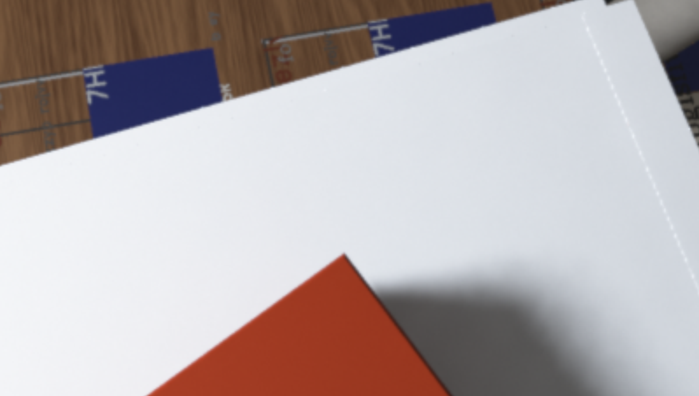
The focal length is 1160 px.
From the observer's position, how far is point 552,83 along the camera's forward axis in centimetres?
26.3

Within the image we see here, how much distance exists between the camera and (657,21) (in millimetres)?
627

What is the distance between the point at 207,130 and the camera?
0.827ft

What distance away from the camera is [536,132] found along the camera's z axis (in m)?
0.259

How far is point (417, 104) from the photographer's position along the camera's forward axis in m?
0.258

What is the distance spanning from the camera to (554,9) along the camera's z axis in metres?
0.268

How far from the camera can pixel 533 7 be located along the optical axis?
898 millimetres
